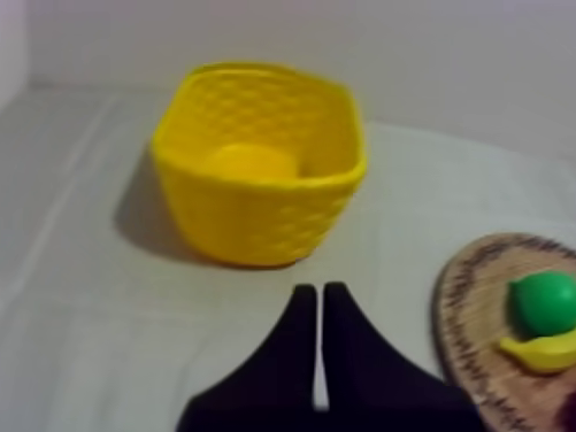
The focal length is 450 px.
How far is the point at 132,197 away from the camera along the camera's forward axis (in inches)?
18.75

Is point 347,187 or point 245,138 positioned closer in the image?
point 347,187

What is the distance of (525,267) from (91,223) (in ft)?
1.632

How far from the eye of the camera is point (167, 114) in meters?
0.401

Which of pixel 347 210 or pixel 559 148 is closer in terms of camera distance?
pixel 347 210

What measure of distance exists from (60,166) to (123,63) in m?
0.232

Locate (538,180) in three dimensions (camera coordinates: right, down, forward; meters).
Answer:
(0.416, -0.060, 0.655)

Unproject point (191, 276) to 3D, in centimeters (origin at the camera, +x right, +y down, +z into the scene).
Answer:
(-9.0, 5.6, 40.6)

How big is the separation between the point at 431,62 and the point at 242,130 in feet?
1.043

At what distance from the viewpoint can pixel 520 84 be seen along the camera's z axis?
644 millimetres

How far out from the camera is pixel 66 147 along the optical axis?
1.739 ft

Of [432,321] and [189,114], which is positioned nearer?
[432,321]

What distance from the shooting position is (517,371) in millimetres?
364

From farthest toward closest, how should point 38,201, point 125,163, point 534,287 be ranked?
point 125,163
point 38,201
point 534,287

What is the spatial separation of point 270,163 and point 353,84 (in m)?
0.216

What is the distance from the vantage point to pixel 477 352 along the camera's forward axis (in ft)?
1.219

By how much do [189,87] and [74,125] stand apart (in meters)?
0.227

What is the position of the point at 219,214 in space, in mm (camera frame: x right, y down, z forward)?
(-57, -1, 366)

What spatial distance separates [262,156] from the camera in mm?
560

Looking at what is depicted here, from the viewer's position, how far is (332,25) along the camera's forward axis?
24.00 inches

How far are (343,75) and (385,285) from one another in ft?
1.183

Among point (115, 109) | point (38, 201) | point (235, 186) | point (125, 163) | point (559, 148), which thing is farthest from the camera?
point (559, 148)

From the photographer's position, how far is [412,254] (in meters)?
0.477
